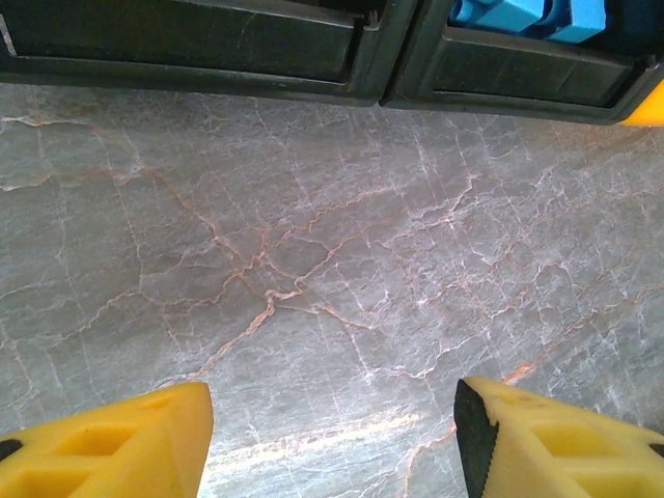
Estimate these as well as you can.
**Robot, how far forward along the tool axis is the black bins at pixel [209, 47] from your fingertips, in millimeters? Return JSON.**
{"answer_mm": 57}

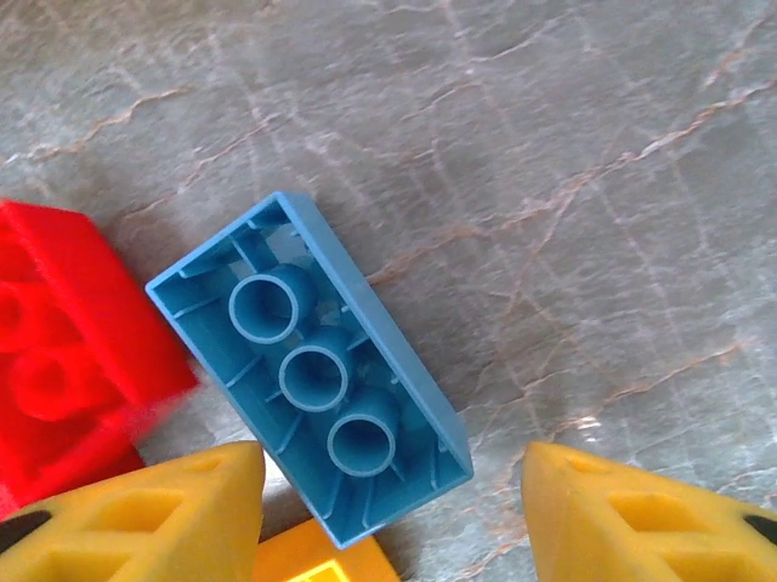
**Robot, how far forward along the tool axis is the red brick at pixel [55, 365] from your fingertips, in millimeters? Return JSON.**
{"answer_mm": 10}

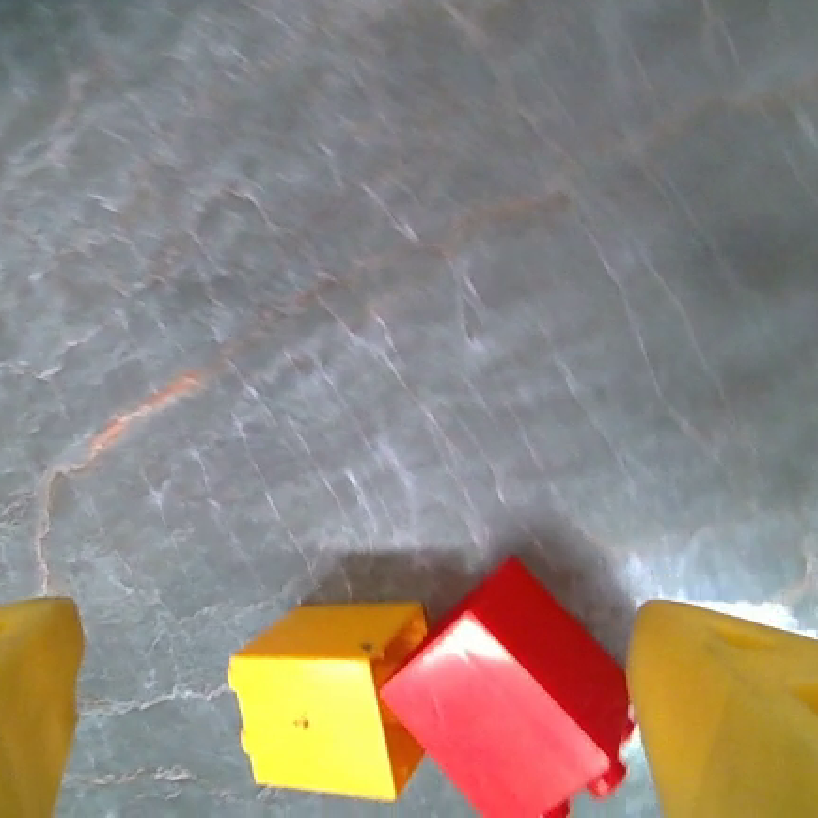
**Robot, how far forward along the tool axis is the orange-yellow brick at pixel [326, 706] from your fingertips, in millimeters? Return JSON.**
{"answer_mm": 45}

